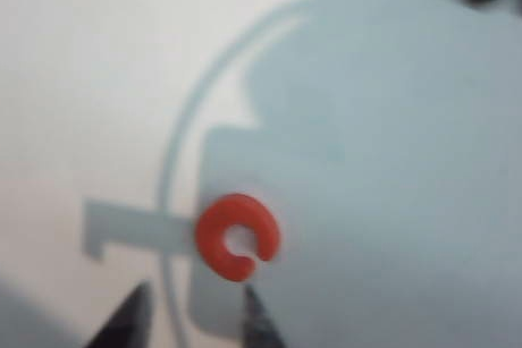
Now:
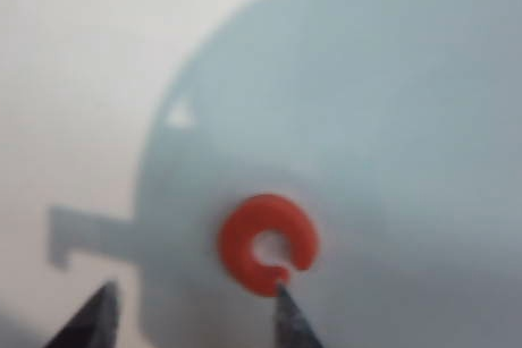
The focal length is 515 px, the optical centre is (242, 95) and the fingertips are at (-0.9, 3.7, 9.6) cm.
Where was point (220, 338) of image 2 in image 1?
[193, 313]
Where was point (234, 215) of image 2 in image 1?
[210, 209]
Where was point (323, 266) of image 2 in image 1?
[283, 259]
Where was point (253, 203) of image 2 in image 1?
[227, 200]
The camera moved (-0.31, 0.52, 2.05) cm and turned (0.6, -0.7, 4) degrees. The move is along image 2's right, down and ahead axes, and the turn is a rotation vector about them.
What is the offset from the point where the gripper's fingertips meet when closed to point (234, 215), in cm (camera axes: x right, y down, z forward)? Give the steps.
In image 1: (210, 209)
Lens distortion: small, but the point shifts too little to triangulate reliably
Depth ≈ 12.8 cm
Right of the camera = (x − centre x) × depth / focal length = (234 − 242) × 12.8 / 515 = -0.2 cm
Down from the camera = (y − centre y) × depth / focal length = (215 − 95) × 12.8 / 515 = 3.0 cm
From the fingertips = (right, down, depth) − fingertips = (-0.2, 3.0, 12.8) − (-0.9, 3.7, 9.6) = (0.7, -0.7, 3.2) cm
If I closed now, would that point be between the fingertips? no
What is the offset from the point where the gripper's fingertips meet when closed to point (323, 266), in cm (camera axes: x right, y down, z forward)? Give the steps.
In image 1: (283, 259)
Lens distortion: small
Without the rotation = (283, 259) rotated by (-0.6, 0.7, -4) degrees = (301, 262)
Shift in x = 301 − 323 = -22 px
Pixels from centre = 301 − 242 = 59 px
Depth = (focal length × move right − pixels from centre × move ahead) / shift = (515 × (-0.31) − 59 × 2.05) / (-22) = (-159.65 − 120.95) / (-22) = -280.6 / (-22) = 12.8 cm
Right of the camera = (x − centre x) × depth / focal length = (323 − 242) × 12.8 / 515 = 2.0 cm
Down from the camera = (y − centre y) × depth / focal length = (266 − 95) × 12.8 / 515 = 4.3 cm
From the fingertips = (right, down, depth) − fingertips = (2.0, 4.3, 12.8) − (-0.9, 3.7, 9.6) = (2.9, 0.6, 3.2) cm
If I closed now, would that point be between the fingertips? no
